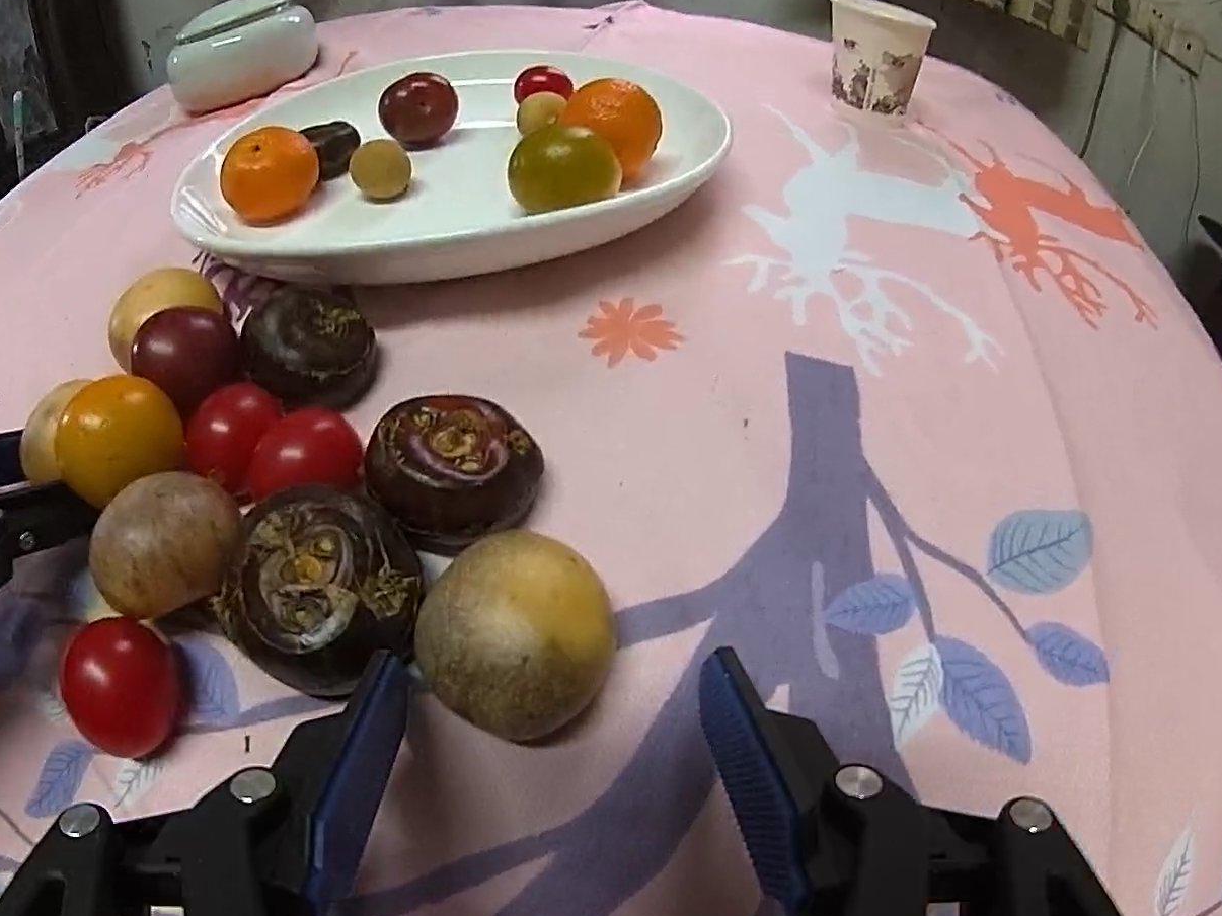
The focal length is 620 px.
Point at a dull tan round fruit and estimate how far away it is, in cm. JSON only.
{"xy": [516, 627], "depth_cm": 11.1}
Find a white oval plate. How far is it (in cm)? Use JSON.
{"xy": [414, 247], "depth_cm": 16.9}
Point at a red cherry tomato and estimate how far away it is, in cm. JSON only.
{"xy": [117, 677], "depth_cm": 10.6}
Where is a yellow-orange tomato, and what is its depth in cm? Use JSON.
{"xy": [122, 426], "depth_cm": 12.5}
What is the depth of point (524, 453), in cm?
14.8
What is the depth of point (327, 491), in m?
0.13
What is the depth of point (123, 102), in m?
0.99
